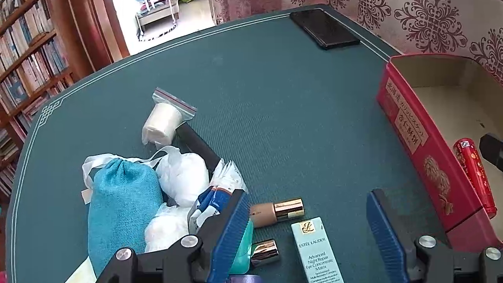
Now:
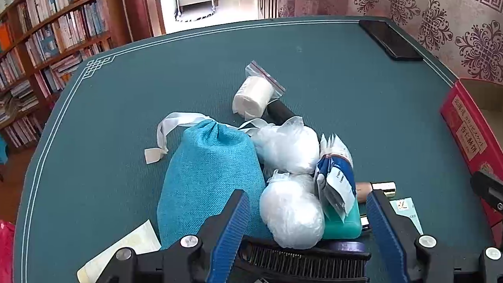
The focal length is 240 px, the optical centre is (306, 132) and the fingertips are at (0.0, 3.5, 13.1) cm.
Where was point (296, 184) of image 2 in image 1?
[176, 219]
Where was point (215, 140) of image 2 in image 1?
[121, 178]
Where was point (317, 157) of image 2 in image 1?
[205, 188]
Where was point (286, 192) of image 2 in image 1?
[162, 229]
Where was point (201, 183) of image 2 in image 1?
[107, 223]
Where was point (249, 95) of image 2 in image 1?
[153, 124]
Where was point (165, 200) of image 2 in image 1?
[90, 239]
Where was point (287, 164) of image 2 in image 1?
[175, 197]
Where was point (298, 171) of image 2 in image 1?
[184, 204]
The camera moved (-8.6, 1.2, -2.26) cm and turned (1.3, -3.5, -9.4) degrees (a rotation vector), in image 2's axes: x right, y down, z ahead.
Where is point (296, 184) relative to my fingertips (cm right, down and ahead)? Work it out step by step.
In image 1: (176, 219)
Lens distortion: too large to triangulate
Depth ~ 16.5 cm
Right of the camera = (x - centre x) * depth / focal length = (296 - 306) * 16.5 / 240 = -0.7 cm
Down from the camera = (y - centre y) * depth / focal length = (184 - 132) * 16.5 / 240 = 3.6 cm
From the fingertips = (right, down, depth) - fingertips = (-0.7, 3.6, 16.5) - (0.0, 3.5, 13.1) = (-0.7, 0.1, 3.4) cm
Is that point where the fingertips would close? no
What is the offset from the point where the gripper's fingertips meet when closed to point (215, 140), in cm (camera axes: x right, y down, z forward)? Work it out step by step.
In image 1: (121, 178)
Lens distortion: too large to triangulate
Depth ~ 20.8 cm
Right of the camera ~ -8.3 cm
Down from the camera ~ 0.7 cm
From the fingertips = (right, down, depth) - fingertips = (-8.3, 0.7, 20.8) - (0.0, 3.5, 13.1) = (-8.3, -2.8, 7.7) cm
Is that point where the fingertips would close? no
